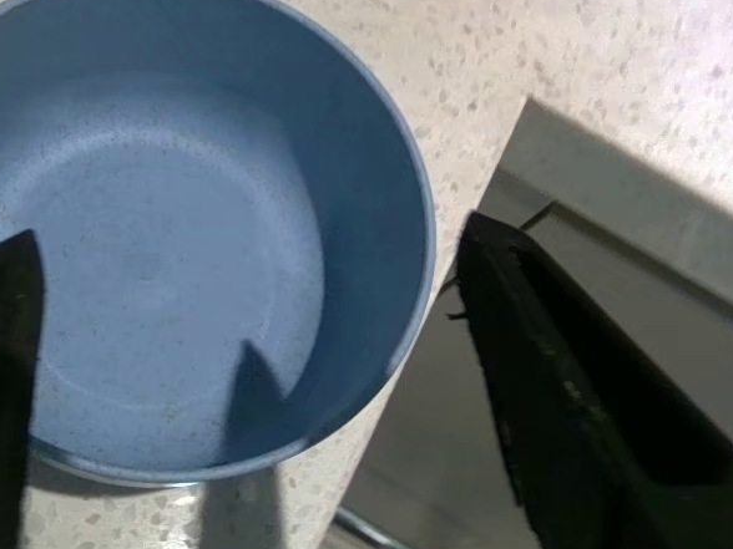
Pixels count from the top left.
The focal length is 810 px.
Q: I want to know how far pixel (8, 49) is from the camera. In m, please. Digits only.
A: 0.185
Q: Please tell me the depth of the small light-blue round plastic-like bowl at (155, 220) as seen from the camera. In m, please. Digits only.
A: 0.220
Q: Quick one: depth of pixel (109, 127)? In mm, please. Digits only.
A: 218
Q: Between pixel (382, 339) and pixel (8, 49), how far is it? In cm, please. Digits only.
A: 11.4
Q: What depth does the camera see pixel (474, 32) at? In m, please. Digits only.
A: 0.296
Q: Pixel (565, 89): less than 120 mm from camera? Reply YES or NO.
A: NO
